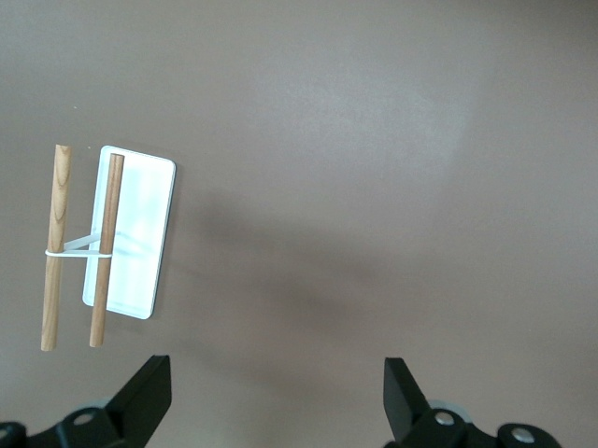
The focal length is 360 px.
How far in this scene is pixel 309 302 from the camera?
1.707ft

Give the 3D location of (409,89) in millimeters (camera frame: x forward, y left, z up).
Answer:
(461, -138, 178)

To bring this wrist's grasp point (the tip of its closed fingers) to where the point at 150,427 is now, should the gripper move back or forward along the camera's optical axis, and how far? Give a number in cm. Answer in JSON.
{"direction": "back", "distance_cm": 3.2}

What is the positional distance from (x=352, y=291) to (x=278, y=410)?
223 millimetres

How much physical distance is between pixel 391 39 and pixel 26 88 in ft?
1.64

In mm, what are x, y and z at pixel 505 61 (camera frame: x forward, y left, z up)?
(446, -254, 208)

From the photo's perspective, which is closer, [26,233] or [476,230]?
[476,230]

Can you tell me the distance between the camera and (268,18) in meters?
0.46

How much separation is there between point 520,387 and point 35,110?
0.80 meters

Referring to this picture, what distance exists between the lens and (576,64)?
0.44 m

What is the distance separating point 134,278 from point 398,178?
40.4cm

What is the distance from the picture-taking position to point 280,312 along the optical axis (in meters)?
0.53

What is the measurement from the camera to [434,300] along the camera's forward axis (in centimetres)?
50.6

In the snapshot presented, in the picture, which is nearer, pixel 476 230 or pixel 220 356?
pixel 476 230

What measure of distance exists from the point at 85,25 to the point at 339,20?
337 millimetres

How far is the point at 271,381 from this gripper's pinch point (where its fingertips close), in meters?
0.42

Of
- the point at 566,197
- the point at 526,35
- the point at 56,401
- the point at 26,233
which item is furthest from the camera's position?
the point at 56,401

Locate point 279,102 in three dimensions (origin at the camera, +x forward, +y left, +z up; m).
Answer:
(0.476, 0.029, 0.166)

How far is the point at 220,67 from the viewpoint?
0.47 metres

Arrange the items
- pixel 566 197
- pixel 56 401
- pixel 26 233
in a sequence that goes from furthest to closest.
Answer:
1. pixel 56 401
2. pixel 26 233
3. pixel 566 197

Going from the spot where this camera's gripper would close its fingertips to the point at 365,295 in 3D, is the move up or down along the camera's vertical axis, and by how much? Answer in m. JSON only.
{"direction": "down", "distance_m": 0.033}

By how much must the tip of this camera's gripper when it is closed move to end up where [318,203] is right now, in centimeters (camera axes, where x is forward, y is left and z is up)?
(33.1, -3.2, 9.5)

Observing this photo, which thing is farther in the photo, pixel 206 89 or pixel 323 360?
pixel 323 360

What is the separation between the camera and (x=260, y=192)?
0.50 meters

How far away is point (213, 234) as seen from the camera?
0.51 m

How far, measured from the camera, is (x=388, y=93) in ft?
1.52

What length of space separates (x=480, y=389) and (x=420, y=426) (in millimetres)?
512
